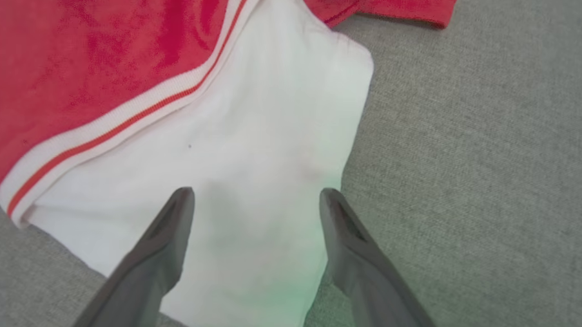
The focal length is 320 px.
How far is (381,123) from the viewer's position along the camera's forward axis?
0.506 ft

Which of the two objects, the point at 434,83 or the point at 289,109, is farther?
the point at 434,83

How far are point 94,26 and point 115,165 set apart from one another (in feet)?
0.250

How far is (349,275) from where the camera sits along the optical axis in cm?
8.4

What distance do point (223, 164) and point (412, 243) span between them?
0.083 meters

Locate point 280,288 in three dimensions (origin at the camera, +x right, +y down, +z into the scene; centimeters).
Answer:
(-0.4, 4.4, 11.5)

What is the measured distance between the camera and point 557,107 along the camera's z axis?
6.91 inches

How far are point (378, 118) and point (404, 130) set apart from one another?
1.3 cm

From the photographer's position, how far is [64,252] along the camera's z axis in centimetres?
12.1

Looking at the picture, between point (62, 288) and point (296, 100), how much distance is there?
118 mm

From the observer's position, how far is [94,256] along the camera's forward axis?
0.393 ft

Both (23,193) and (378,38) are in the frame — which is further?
(378,38)

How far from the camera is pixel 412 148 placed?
0.153m

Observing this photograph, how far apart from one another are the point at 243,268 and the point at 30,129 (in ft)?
0.346

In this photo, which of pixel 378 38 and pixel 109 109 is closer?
pixel 109 109

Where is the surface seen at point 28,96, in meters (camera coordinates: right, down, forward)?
(-0.116, -0.029, 0.125)

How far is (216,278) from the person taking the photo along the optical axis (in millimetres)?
114

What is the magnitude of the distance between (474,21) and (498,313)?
0.152m

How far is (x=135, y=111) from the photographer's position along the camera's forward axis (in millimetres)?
129

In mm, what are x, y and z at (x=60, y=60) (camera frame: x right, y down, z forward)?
(-106, -47, 132)

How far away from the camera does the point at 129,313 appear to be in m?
0.064
